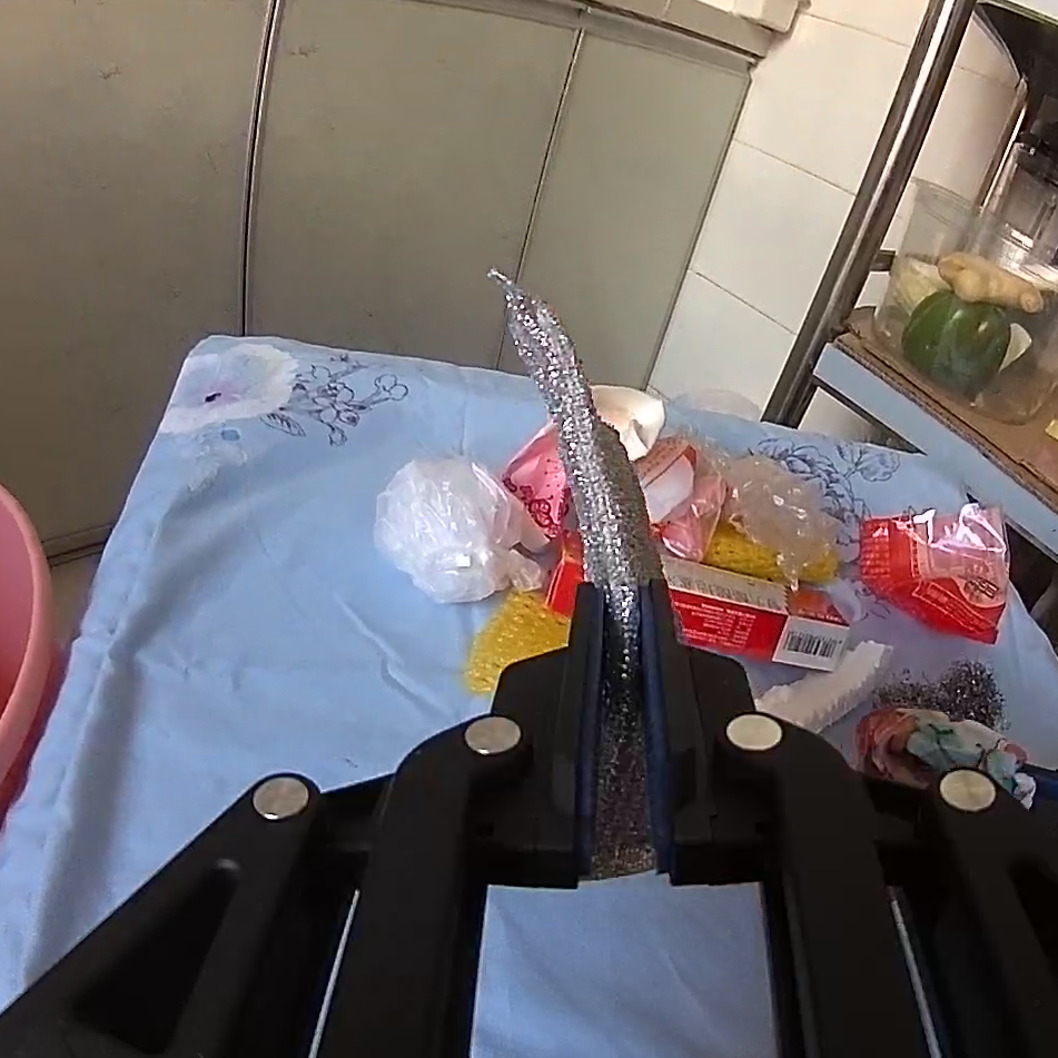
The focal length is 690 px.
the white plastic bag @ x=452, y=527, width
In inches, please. About 2.6 inches.
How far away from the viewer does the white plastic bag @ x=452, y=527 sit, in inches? About 10.5 inches.
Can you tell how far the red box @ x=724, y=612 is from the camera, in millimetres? About 289 millimetres.
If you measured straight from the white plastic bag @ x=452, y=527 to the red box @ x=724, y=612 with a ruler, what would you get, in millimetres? About 121 millimetres.
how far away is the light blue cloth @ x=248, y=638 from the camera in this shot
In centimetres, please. About 23.5 centimetres.
